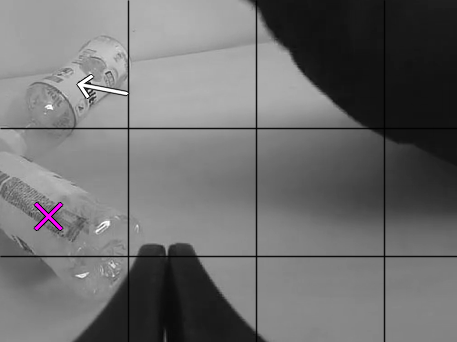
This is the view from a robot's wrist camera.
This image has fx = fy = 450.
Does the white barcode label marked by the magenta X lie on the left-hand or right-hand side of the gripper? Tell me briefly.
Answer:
For the white barcode label marked by the magenta X, it's left.
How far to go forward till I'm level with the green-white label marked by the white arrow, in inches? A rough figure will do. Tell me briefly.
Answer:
Approx. 16 inches.
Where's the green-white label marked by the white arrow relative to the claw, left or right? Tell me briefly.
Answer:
I'm going with left.
